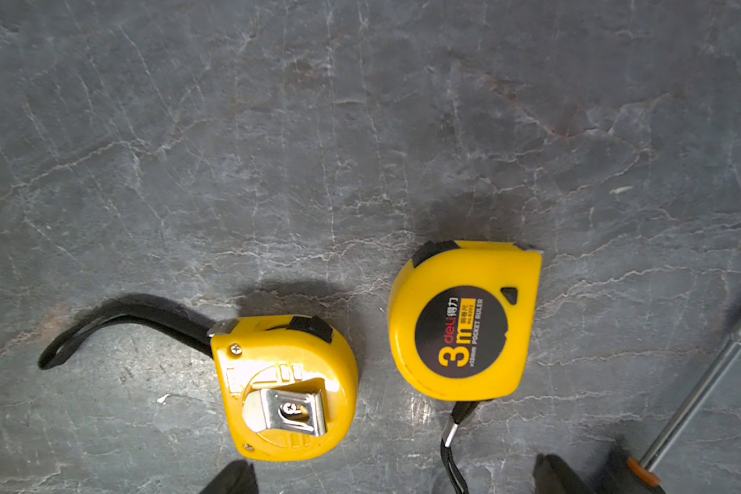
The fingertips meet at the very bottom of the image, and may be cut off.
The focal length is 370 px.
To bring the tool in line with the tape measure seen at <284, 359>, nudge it left.
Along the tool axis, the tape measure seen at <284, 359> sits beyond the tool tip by 2.1 inches.
